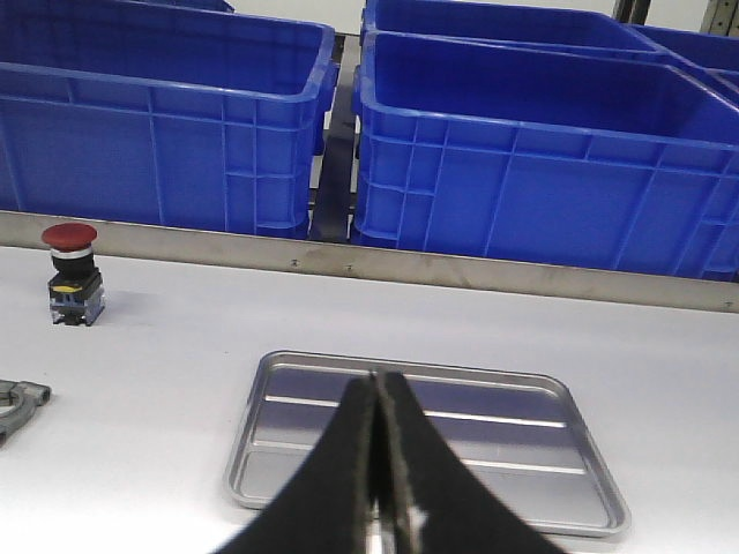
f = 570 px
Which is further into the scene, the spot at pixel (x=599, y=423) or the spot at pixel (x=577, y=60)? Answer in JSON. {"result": "spot at pixel (x=577, y=60)"}
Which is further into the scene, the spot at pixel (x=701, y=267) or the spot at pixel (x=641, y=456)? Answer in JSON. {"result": "spot at pixel (x=701, y=267)"}
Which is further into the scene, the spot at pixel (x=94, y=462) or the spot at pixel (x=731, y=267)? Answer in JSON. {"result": "spot at pixel (x=731, y=267)"}
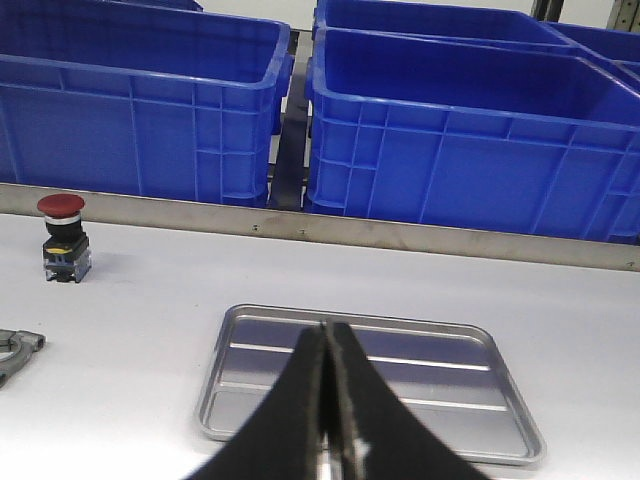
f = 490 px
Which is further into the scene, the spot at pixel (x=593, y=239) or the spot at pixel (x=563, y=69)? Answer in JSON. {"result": "spot at pixel (x=563, y=69)"}
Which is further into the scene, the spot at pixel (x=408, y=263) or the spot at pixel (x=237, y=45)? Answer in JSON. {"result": "spot at pixel (x=237, y=45)"}
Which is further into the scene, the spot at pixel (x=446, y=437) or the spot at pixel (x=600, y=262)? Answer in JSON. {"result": "spot at pixel (x=600, y=262)"}
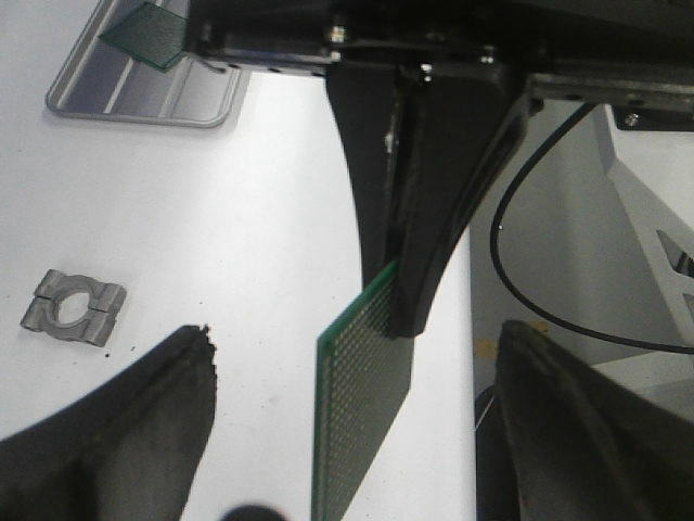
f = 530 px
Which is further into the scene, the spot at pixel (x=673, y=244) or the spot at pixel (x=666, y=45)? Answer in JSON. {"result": "spot at pixel (x=673, y=244)"}
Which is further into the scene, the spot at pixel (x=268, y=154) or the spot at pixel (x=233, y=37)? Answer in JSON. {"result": "spot at pixel (x=268, y=154)"}
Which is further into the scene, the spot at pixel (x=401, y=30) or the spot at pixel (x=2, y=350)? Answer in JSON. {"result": "spot at pixel (x=2, y=350)"}
